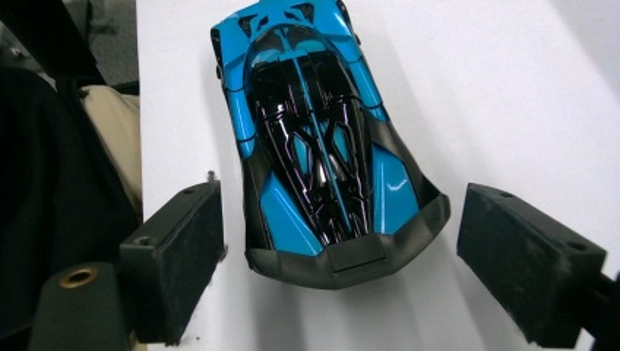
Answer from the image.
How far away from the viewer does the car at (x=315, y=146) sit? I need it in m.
0.115
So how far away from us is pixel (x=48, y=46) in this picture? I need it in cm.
37.0
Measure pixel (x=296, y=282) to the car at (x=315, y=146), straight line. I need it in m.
0.047
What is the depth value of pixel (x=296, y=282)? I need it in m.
0.096
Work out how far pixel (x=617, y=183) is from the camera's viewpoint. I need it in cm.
13.7
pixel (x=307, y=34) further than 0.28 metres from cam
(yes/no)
no
